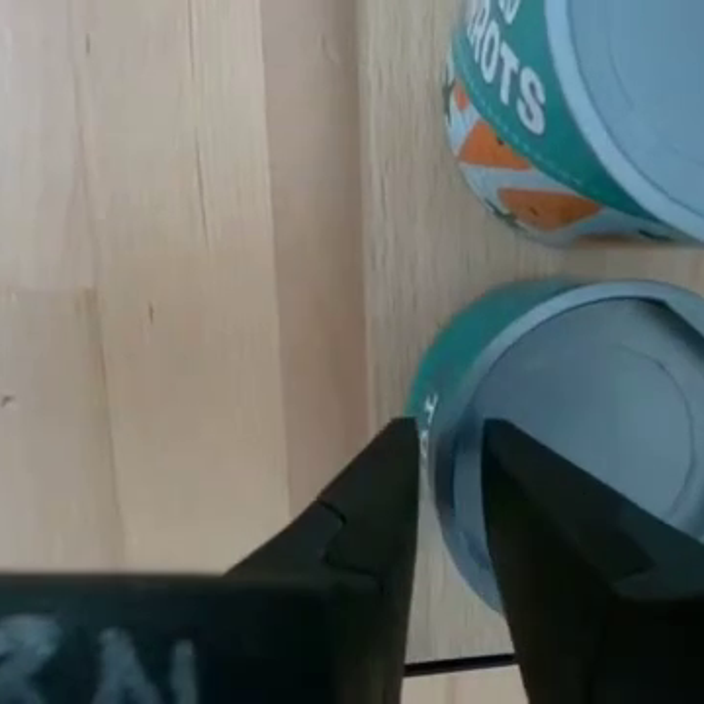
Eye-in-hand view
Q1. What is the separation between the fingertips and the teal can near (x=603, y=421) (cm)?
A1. About 2.8cm from the teal can near (x=603, y=421).

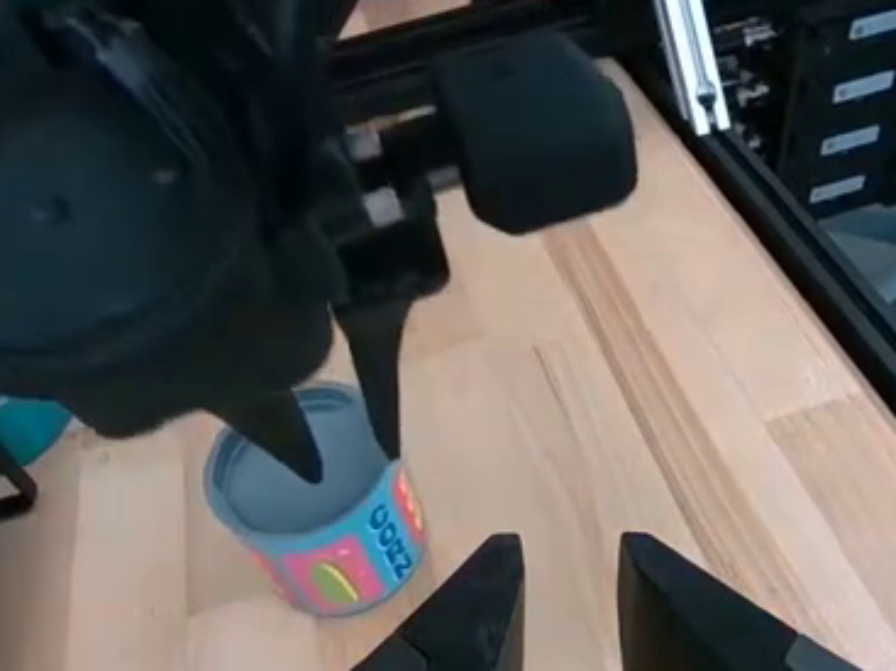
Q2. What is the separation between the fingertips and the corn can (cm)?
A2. About 17.0cm from the corn can.

